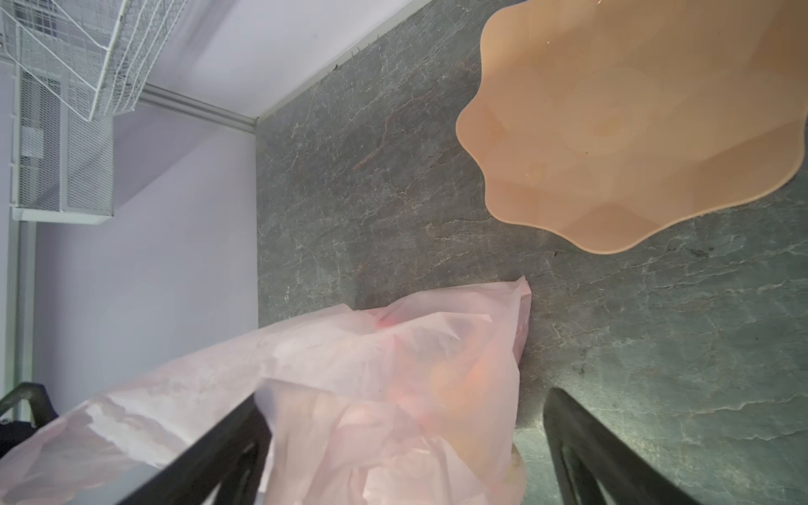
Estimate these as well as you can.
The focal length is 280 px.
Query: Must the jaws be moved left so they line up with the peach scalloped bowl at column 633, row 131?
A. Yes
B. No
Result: B
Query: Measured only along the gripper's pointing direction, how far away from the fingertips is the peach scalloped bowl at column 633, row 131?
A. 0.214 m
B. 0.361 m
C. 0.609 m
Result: A
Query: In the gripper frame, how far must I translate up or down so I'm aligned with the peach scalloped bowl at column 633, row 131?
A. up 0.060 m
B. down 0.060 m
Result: A
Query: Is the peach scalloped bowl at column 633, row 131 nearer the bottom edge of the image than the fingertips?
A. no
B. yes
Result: A
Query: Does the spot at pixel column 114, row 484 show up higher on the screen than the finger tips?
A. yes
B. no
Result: B
